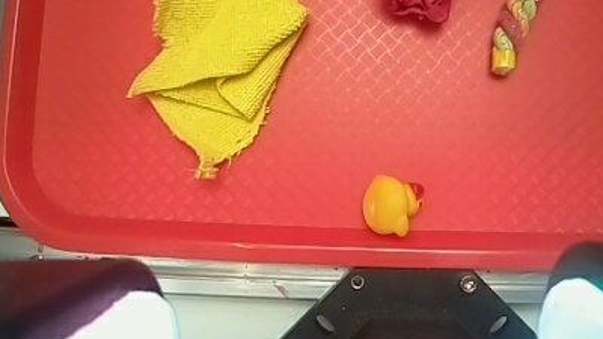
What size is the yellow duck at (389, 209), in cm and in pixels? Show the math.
Actual span ≈ 3.0 cm
Edge pixels: (383, 234), (398, 180)
Apparent span = √((398 − 383)² + (234 − 180)²) = 56 px
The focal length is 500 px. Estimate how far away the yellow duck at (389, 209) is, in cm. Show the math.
Depth = focal length × actual span / apparent span = 500 × 3.0 / 56 = 26.8 cm
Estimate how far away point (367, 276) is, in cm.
26.8
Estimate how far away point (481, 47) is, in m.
0.292
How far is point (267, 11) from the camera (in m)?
0.277
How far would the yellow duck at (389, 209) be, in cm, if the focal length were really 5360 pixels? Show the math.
Depth = focal length × actual span / apparent span = 5360 × 3.0 / 56 = 287.1 cm
